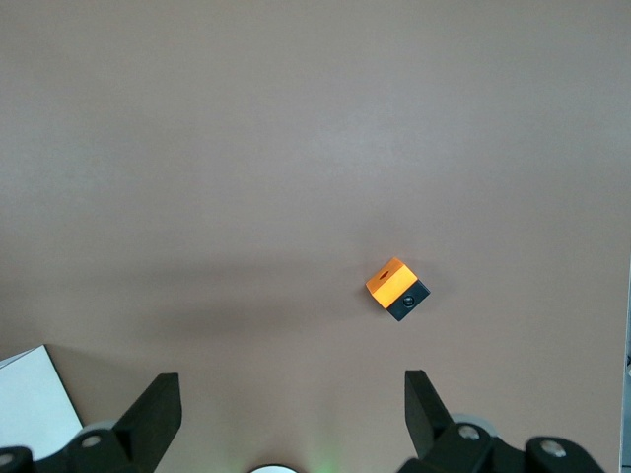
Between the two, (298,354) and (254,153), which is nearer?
(254,153)

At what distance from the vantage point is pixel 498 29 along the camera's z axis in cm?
62.6

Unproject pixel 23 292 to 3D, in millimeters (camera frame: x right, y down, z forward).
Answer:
(-519, 95, 665)

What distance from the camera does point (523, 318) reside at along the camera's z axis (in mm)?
691

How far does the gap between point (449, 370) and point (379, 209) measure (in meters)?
0.33

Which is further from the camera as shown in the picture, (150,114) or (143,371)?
(143,371)

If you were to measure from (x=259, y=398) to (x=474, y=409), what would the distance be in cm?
40.3

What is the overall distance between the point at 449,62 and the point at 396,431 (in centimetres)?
66.5

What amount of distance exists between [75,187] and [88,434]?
0.66 m

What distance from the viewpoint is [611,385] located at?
2.332 feet

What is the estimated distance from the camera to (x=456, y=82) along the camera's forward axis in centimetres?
63.6

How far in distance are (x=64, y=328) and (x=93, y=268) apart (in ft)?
0.41

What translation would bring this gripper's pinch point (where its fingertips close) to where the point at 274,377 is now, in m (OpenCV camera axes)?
(-0.068, 0.196, 0.531)

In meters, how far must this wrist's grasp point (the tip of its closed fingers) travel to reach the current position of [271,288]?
0.52

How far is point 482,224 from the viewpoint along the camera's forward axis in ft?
2.19

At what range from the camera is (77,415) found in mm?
688

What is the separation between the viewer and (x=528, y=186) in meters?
0.66

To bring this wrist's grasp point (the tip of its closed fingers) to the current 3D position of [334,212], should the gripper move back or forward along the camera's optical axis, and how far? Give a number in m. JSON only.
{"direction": "forward", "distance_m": 0.496}

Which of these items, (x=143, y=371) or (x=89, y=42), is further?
(x=143, y=371)

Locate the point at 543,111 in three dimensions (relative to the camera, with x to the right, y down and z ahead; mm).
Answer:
(385, -215, 645)

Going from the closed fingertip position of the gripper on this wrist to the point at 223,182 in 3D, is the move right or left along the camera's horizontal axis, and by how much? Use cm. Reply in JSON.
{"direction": "left", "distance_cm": 15.0}

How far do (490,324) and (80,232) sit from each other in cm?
74.5

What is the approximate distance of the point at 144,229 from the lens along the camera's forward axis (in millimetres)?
657

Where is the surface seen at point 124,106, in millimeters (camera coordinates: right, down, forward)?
(-322, -219, 631)

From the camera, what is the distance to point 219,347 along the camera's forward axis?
68.5 cm
